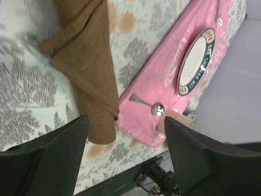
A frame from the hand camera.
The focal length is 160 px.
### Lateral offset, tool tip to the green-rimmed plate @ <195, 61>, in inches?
right: 8.2 inches

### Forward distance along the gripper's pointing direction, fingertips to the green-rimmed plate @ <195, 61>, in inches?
approx. 12.5 inches

